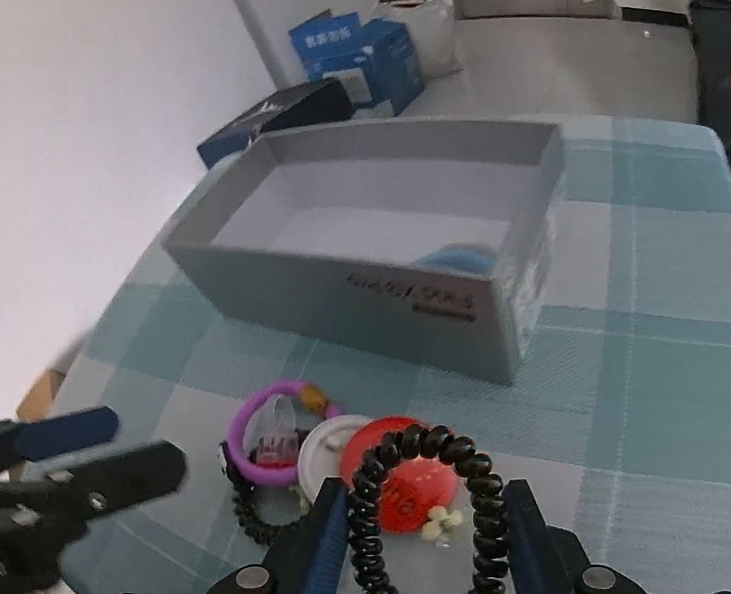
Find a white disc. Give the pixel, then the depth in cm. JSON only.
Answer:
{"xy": [324, 452], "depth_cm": 15.6}

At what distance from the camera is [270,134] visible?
26.4cm

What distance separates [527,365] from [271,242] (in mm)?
184

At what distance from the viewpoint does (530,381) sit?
0.165m

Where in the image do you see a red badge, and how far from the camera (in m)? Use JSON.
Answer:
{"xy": [417, 485], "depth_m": 0.140}

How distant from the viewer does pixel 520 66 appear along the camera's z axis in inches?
56.27

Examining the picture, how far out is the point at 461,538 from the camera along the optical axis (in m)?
0.134

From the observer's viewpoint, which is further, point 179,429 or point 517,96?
point 517,96

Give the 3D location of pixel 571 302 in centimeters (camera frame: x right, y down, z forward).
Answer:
(8.9, 0.0, 18.1)

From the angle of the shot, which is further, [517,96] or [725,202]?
[517,96]

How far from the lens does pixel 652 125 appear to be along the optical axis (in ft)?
0.817

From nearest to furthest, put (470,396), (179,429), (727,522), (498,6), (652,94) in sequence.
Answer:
(727,522) → (470,396) → (179,429) → (652,94) → (498,6)

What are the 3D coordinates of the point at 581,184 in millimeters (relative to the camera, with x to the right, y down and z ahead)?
(120, -69, 230)

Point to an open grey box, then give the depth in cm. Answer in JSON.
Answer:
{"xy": [344, 300], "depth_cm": 17.5}

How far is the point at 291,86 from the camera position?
4.462 ft

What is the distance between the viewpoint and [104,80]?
844 mm

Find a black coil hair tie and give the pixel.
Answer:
(369,558)

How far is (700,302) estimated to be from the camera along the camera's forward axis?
6.11 inches

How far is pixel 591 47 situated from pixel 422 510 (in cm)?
191.6

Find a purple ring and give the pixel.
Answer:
[238, 454]

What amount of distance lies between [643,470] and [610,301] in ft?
0.255

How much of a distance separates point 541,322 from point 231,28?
4.315 feet
